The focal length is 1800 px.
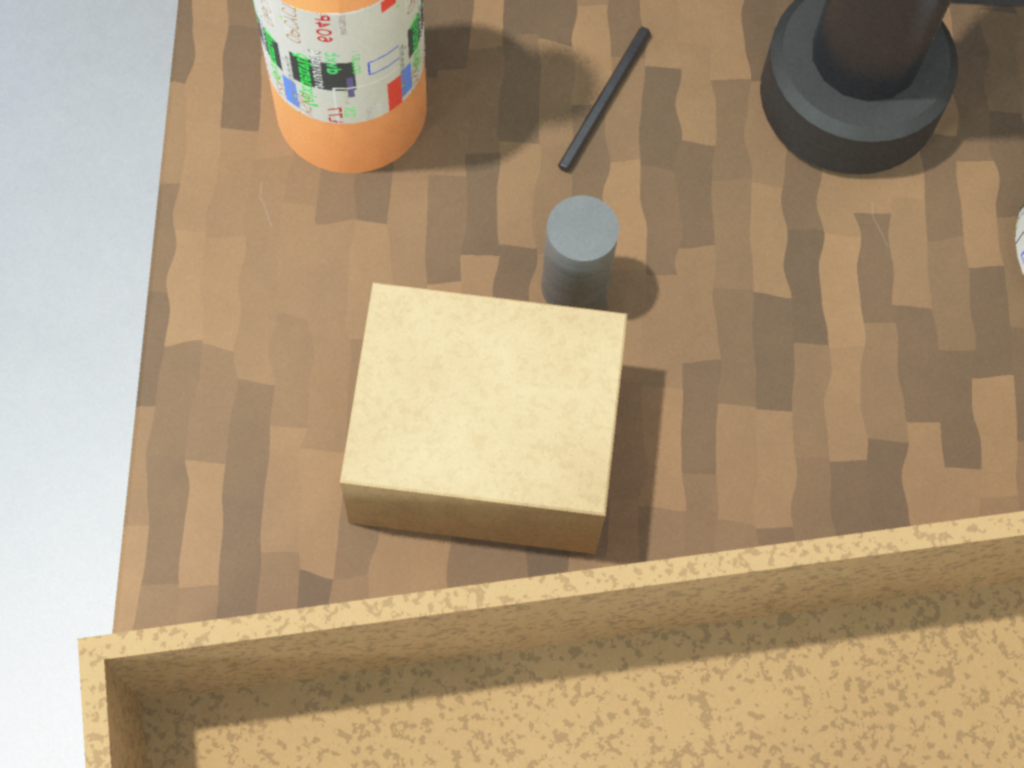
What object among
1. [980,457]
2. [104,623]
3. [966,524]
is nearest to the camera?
[966,524]

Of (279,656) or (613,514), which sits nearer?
(279,656)

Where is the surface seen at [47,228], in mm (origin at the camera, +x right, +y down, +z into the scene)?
(-423, -141, 1639)

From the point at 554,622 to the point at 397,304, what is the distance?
124 mm

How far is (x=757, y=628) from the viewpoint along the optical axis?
64.4cm

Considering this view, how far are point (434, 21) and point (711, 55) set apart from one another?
113mm

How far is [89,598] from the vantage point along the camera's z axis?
4.984 ft

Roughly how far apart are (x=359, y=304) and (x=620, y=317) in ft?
0.36

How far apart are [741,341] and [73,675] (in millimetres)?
962

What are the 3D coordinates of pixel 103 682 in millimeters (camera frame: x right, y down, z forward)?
(-127, 93, 560)

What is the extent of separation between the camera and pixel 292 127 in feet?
2.26

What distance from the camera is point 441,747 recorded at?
0.63 meters

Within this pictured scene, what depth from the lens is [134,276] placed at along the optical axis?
1624mm

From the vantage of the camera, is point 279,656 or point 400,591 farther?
point 400,591

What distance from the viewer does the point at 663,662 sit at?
0.64m

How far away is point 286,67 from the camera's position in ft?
2.12

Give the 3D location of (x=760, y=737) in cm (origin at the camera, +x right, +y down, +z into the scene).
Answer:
(8.7, 12.4, 63.1)

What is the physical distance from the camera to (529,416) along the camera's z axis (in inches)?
24.42

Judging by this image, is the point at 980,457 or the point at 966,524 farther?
the point at 980,457

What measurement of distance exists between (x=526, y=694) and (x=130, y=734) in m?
0.14

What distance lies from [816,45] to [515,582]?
9.79 inches

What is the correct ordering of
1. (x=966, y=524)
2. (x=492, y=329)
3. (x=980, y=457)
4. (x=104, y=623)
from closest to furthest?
(x=966, y=524) < (x=492, y=329) < (x=980, y=457) < (x=104, y=623)

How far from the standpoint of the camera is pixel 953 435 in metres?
0.68
